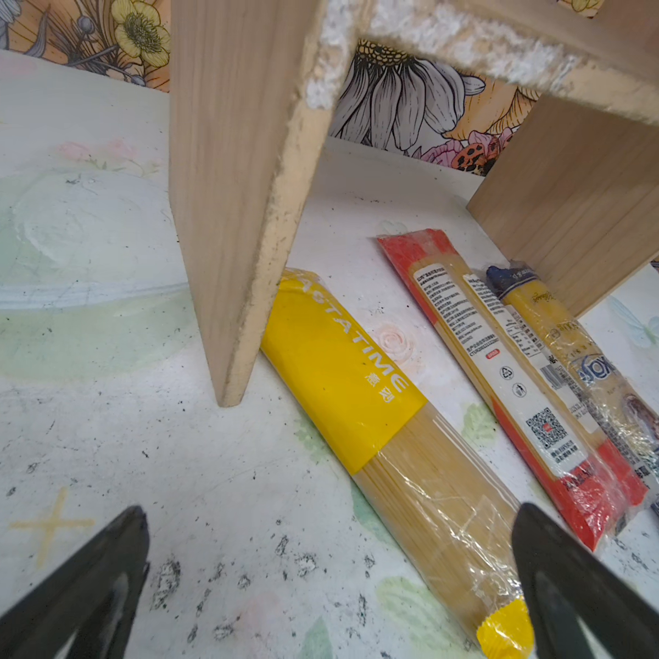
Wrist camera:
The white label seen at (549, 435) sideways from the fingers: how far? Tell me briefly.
Should be 16.6 cm to the right.
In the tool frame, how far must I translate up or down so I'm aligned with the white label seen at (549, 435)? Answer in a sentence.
Go 11.3 cm down.
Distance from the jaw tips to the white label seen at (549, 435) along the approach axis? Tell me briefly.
Approximately 15.0 cm.
